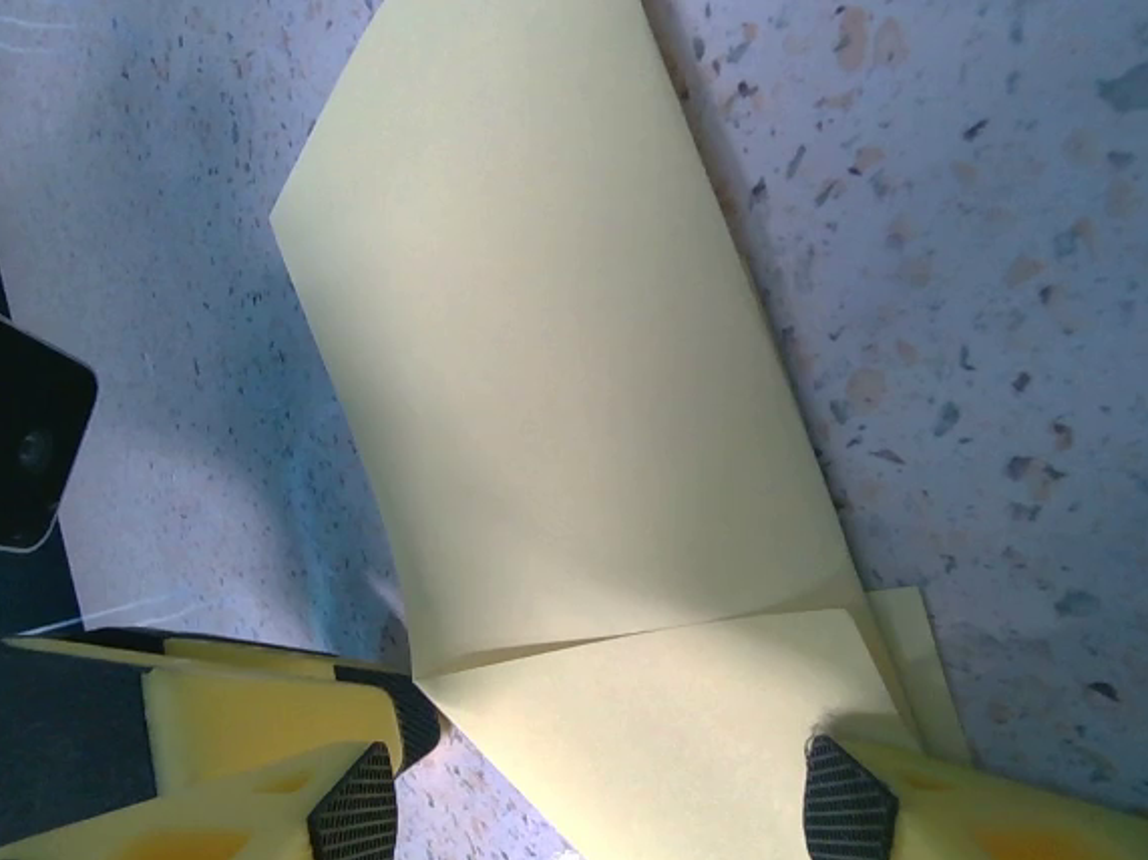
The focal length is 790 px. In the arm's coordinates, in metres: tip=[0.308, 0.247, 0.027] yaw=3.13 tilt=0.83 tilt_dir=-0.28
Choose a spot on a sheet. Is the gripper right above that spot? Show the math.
Sheet: at (549, 362)
Where the gripper would land: (709, 719)
Offset right in the image: about -0.031 m
Offset up in the image: about 0.046 m
Image right, in the arm's axes = (cos(yaw), sin(yaw)) = (cos(3.13), sin(3.13)) = (-1.000, 0.012)
Image up, in the arm's axes = (-sin(yaw), cos(yaw)) = (-0.012, -1.000)
Move = offset right * image right + offset up * image up = -0.031 * (-1.000, 0.012) + 0.046 * (-0.012, -1.000) = (0.030, -0.046) m
Goal = tip + move = (0.308, 0.247) + (0.030, -0.046) = (0.338, 0.201) m
Distance to move = sqrt(0.030^2 + (-0.046)^2) = 0.055 m
Lined up (within 0.02 m)? 0.055 >= 0.02, so no
